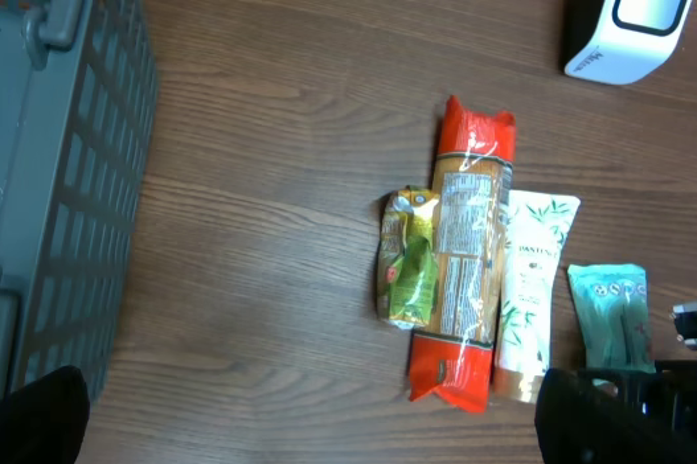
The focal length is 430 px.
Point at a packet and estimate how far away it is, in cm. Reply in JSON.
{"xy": [405, 255], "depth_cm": 39.7}
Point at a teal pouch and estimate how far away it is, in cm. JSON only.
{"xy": [609, 284], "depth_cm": 44.3}
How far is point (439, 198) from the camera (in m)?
0.396
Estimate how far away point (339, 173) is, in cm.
44.9
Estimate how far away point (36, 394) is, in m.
0.081
